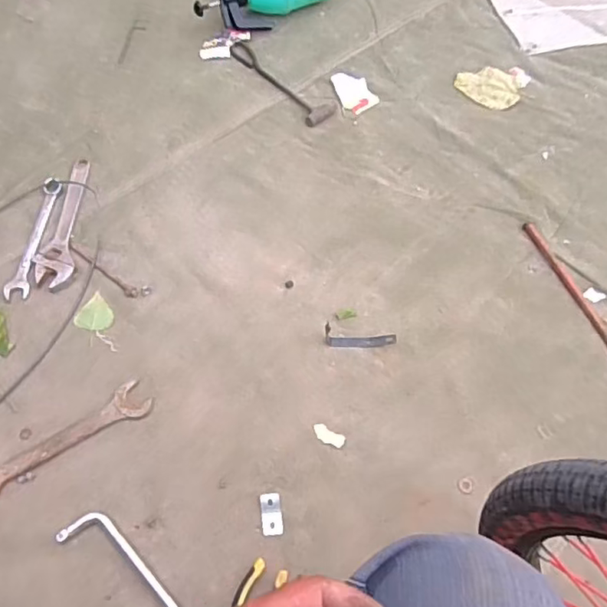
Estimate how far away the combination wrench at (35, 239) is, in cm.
97.9
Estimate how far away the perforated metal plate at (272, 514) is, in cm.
76.3
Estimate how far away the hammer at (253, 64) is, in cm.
115.8
